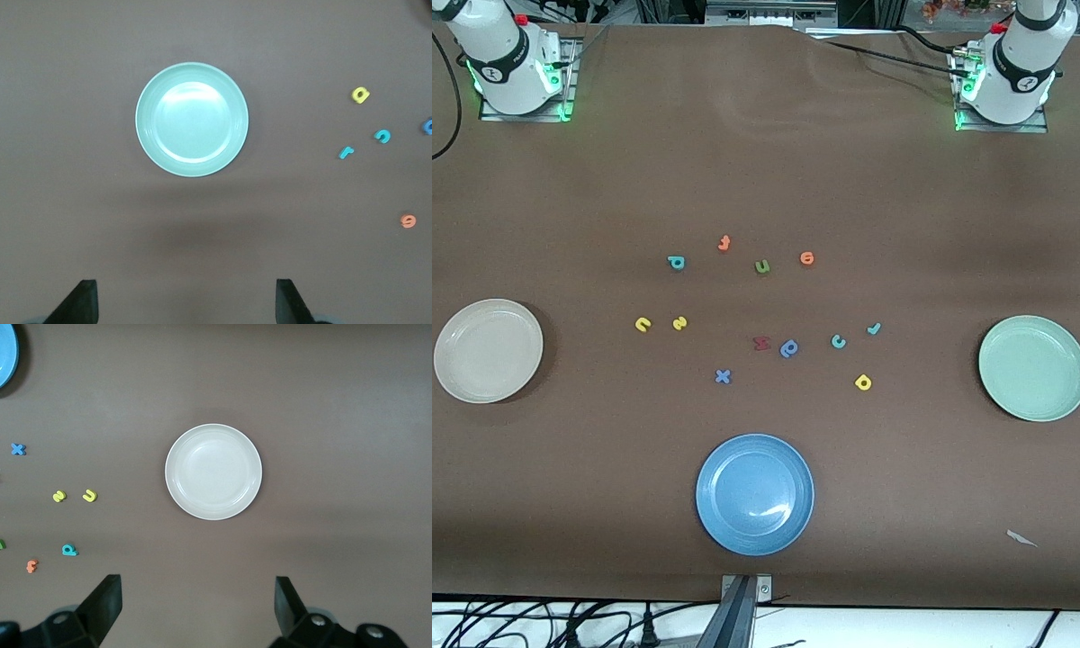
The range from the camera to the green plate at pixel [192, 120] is fifty-five centimetres.
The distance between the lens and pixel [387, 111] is fifty-six centimetres.
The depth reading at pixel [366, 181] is fifty-eight centimetres.
